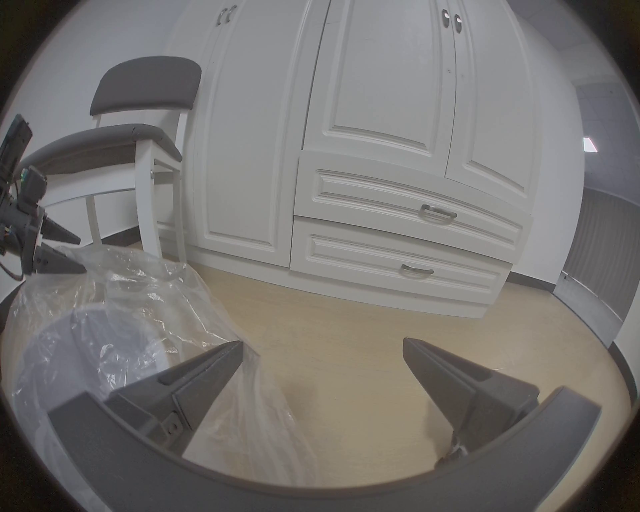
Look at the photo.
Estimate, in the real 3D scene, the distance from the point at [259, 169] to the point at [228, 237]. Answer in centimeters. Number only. 26.2
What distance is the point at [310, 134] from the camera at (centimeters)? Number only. 40.3
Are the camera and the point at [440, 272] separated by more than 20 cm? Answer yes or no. yes
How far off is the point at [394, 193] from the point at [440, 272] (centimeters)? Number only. 29.2
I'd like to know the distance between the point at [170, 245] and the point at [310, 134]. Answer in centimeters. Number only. 75.7
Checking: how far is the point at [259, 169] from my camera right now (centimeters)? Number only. 46.0
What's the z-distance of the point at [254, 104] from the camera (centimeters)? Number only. 38.4
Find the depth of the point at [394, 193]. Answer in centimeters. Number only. 41.5
